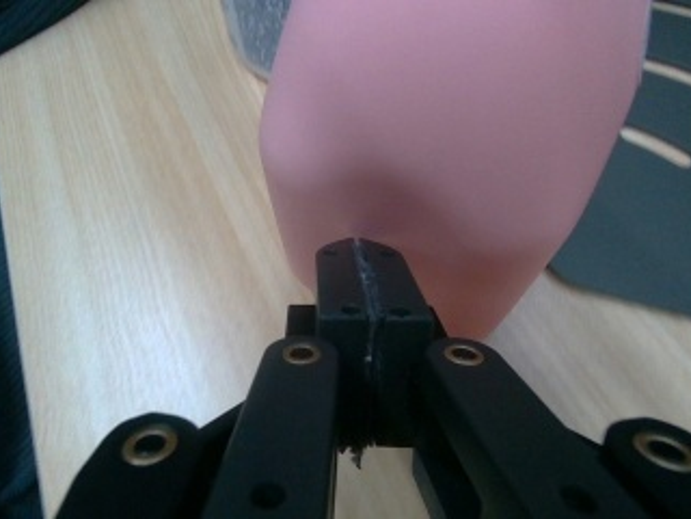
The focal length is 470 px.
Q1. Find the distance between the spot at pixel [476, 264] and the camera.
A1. 0.100 meters

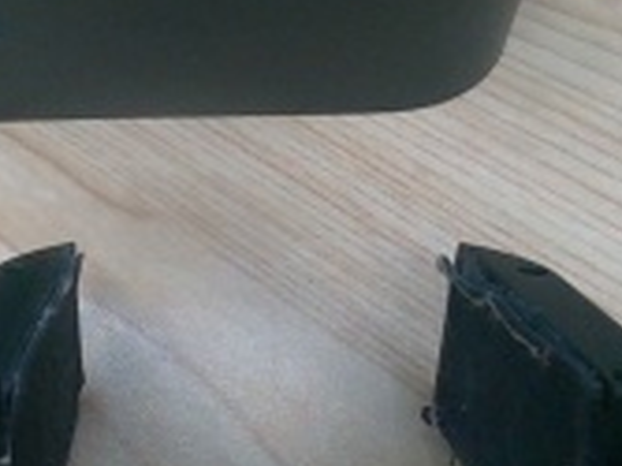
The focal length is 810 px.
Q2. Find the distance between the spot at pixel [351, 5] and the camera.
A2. 0.119 meters

